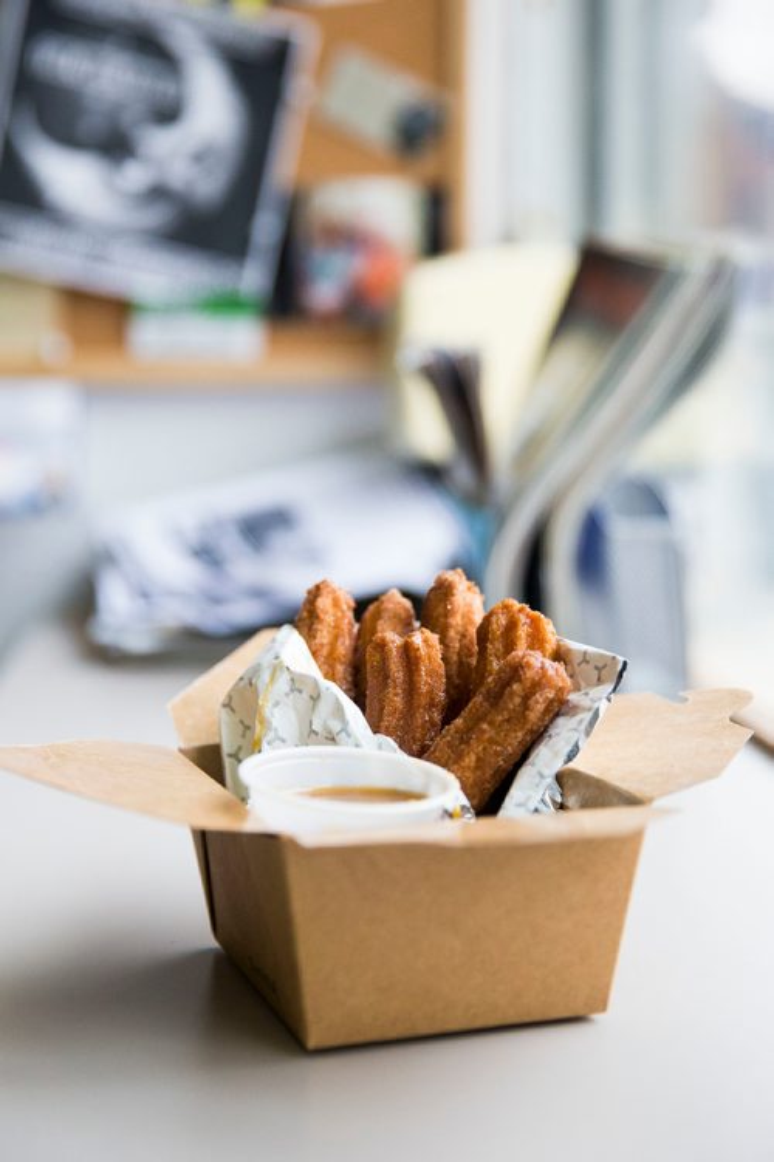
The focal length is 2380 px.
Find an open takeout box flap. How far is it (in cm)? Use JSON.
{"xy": [664, 741], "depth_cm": 73.0}
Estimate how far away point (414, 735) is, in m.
0.754
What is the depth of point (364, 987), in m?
0.681
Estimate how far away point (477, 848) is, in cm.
67.3
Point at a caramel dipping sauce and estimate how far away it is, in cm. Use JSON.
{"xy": [363, 794], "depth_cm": 69.1}
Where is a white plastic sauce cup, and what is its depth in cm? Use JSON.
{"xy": [344, 772], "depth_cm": 69.4}
